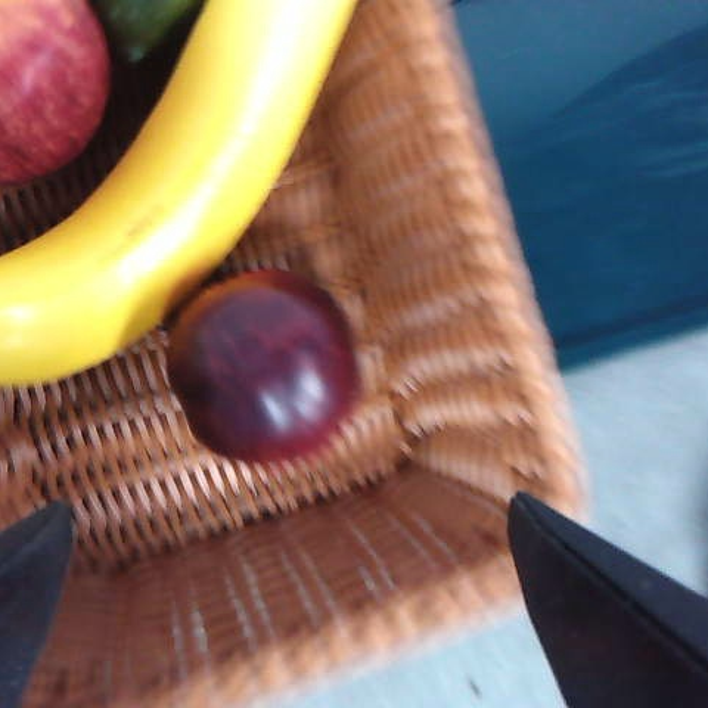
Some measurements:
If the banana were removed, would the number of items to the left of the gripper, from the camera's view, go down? yes
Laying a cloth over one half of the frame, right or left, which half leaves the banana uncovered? right
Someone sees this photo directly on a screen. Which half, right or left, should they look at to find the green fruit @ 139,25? left
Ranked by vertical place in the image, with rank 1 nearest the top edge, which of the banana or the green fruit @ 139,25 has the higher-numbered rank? the banana
